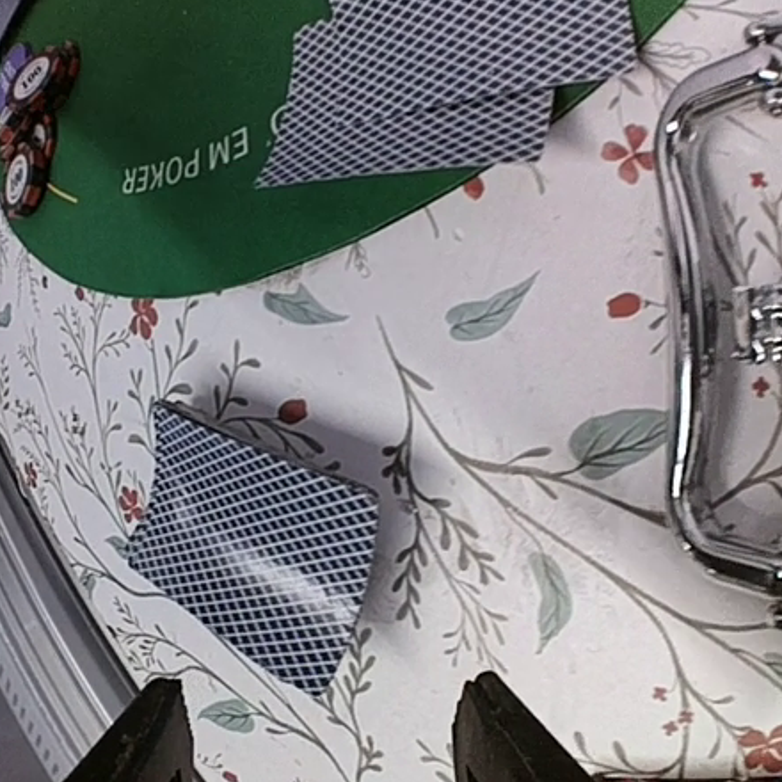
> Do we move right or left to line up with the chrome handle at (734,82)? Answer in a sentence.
Relative to the gripper, the chrome handle at (734,82) is on the right.
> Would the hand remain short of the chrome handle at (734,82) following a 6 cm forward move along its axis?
nope
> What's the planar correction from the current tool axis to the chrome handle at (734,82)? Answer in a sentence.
In gripper coordinates, pointing the fingers straight at the chrome handle at (734,82) calls for a shift of 8.0 cm to the right and 10.5 cm up.
